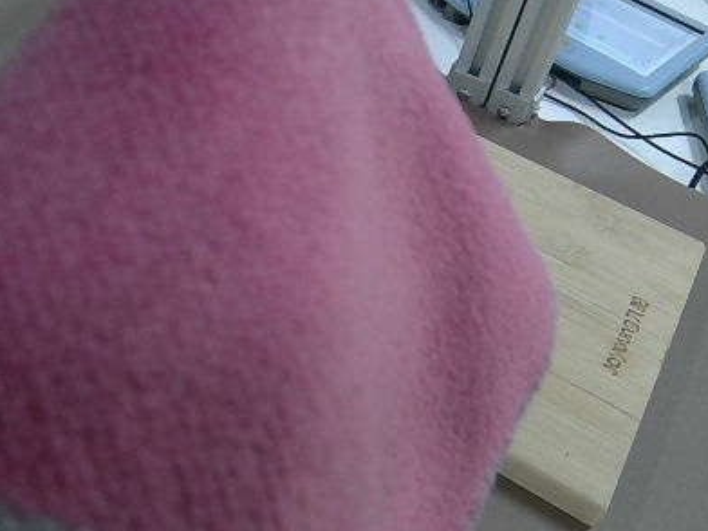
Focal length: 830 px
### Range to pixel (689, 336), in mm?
Pixel (689, 336) sits about 508 millimeters away.

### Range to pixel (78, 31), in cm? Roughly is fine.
About 11 centimeters from the camera.

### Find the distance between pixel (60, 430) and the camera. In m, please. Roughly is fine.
0.10 meters or so.

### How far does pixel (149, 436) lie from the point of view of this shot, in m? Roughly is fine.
Approximately 0.10 meters.

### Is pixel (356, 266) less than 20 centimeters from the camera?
Yes

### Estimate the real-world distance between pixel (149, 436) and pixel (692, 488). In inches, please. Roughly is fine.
About 15 inches, straight-line.

